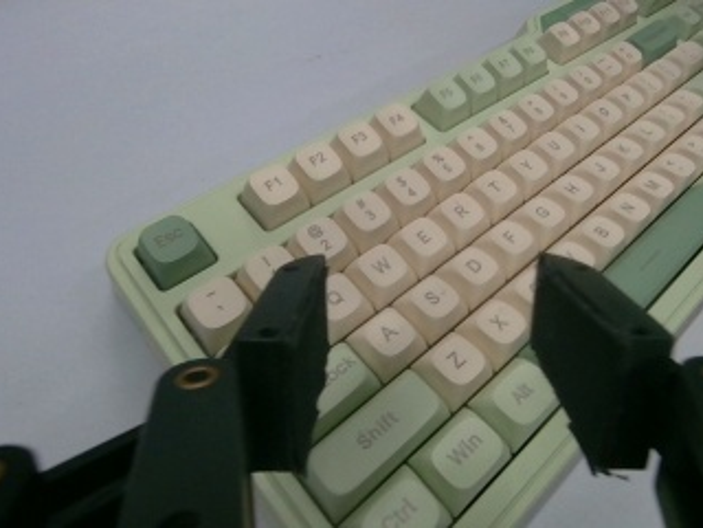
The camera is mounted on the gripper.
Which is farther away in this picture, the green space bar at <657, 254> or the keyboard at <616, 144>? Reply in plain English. In this photo, of the green space bar at <657, 254> and the keyboard at <616, 144>, the more distant one is the keyboard.
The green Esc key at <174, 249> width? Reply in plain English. For the green Esc key at <174, 249>, the width is 1.9cm.
